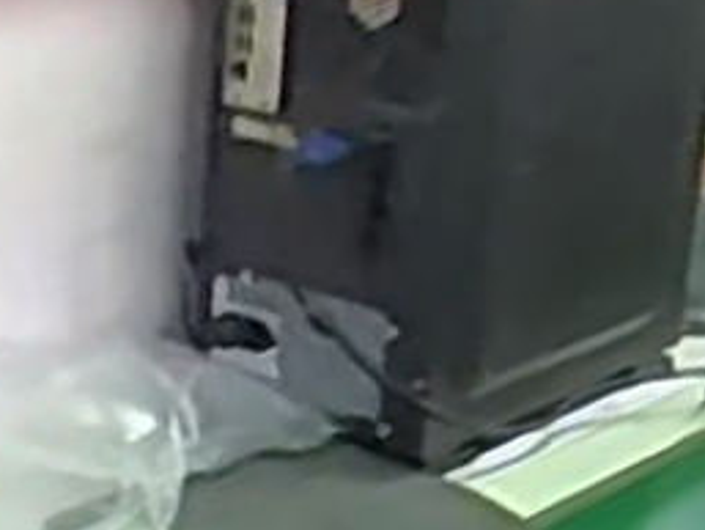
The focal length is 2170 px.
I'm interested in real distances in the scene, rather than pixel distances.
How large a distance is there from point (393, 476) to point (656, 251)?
0.340 metres

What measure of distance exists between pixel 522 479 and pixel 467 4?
12.95 inches

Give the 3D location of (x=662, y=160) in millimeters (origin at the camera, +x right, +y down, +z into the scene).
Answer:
(210, -70, 1493)

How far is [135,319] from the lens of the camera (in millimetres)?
1402

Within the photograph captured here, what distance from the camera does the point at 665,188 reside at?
1.522 meters

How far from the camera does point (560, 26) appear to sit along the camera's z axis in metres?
1.311

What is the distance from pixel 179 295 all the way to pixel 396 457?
18.5 centimetres

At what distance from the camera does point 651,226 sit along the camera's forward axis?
5.025 ft

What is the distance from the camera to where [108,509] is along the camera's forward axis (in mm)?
1191

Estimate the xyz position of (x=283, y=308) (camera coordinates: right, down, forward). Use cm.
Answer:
(-4.3, 2.7, 135.2)

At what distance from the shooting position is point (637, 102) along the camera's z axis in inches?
55.04

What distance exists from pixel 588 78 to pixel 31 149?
0.341m

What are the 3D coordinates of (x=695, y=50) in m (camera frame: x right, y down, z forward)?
(0.225, -0.140, 1.451)

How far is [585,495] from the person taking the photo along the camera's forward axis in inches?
55.93

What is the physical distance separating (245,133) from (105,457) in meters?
0.238

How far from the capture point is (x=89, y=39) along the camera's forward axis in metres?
1.316

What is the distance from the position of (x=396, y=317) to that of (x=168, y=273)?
0.570 feet

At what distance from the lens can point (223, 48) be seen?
1.366 meters
